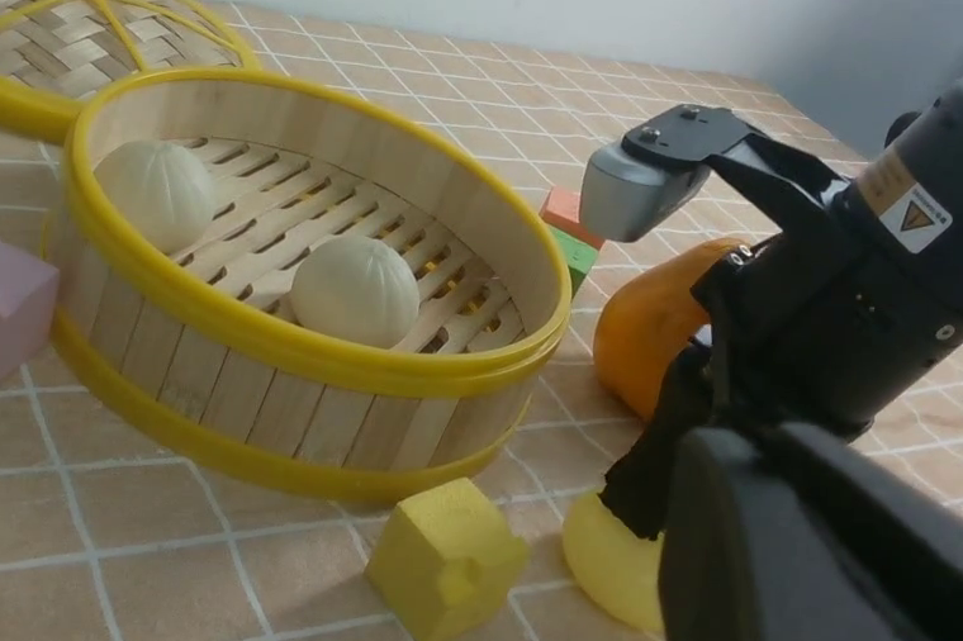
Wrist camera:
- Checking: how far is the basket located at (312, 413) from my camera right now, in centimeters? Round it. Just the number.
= 40
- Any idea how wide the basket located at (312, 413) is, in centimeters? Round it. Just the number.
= 19
